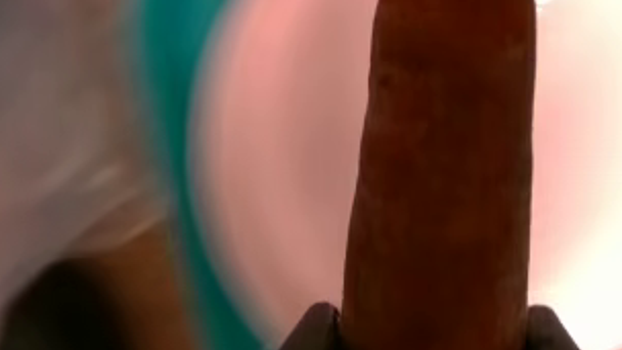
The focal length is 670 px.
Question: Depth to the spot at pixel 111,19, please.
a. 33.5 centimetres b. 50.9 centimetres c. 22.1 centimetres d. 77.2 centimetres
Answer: c

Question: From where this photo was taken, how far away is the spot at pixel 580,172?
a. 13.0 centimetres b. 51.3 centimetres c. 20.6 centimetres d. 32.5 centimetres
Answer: c

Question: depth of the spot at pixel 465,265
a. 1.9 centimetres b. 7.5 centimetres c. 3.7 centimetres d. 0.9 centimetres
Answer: b

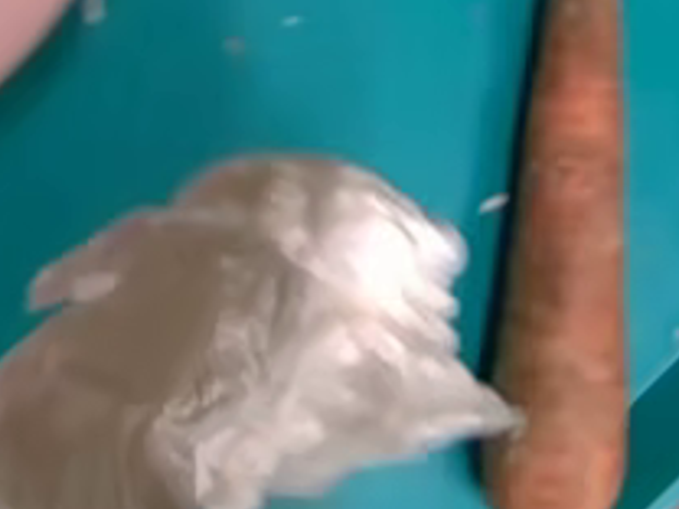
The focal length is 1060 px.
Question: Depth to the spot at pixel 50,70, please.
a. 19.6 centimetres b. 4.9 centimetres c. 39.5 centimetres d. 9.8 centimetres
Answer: a

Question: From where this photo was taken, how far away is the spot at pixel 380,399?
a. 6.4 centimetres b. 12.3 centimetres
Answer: b

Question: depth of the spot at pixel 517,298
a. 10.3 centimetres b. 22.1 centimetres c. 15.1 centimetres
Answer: b

